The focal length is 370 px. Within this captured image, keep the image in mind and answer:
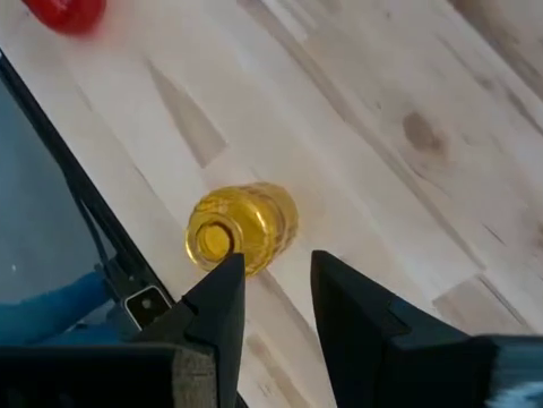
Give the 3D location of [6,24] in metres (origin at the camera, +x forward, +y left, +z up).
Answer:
(0.361, 0.280, 0.189)

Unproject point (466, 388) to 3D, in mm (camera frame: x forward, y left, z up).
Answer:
(43, -22, -21)

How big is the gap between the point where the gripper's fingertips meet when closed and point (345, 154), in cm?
18.7

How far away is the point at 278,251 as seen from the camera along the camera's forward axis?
26.4cm

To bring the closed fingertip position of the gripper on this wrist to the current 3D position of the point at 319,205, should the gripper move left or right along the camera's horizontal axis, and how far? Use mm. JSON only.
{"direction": "right", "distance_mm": 35}

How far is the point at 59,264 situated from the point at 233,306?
5.446 ft

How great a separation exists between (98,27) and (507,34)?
32.9cm

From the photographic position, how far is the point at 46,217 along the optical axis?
4.774ft

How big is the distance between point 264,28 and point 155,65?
0.336 feet

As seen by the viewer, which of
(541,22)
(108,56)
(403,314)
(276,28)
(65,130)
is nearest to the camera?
(403,314)

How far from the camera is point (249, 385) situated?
1.064 feet

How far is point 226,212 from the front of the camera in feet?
0.71

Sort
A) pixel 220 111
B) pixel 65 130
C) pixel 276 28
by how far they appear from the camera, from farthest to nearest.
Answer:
pixel 65 130 → pixel 220 111 → pixel 276 28

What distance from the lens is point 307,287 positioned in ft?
0.98

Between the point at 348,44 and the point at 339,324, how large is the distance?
0.24m

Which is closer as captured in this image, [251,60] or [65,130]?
[251,60]

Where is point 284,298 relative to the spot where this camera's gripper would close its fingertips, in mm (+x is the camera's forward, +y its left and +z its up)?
(197, -8, -60)

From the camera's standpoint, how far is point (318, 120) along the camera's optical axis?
28.3 cm

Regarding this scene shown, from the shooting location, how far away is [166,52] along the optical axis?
12.31 inches

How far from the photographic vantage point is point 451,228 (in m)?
0.27

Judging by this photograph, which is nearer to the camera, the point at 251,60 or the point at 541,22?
the point at 541,22

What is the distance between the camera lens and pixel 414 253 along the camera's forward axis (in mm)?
274

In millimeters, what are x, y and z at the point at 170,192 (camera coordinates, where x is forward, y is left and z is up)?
(326, 92, 11)

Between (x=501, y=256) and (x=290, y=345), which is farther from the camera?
(x=290, y=345)

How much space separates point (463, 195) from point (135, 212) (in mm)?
273

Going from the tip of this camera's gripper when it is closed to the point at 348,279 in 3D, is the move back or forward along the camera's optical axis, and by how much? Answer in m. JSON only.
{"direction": "back", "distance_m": 0.024}

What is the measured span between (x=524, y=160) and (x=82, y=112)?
1.210 ft
